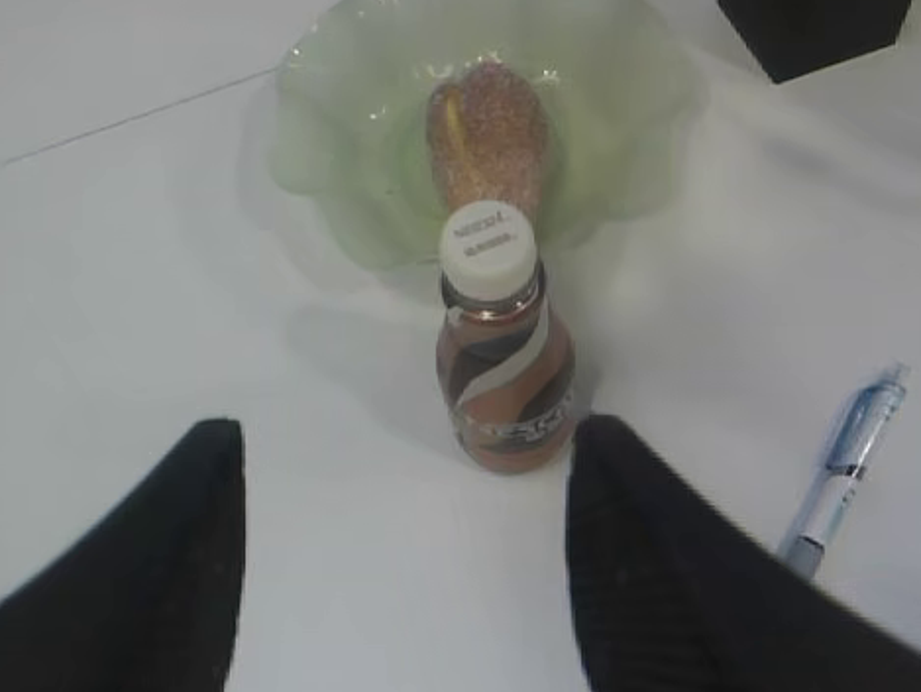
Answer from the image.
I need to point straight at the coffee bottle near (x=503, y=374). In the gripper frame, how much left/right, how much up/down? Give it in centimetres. right 4.0cm and down 10.7cm
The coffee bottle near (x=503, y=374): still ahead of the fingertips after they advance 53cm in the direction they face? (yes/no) no
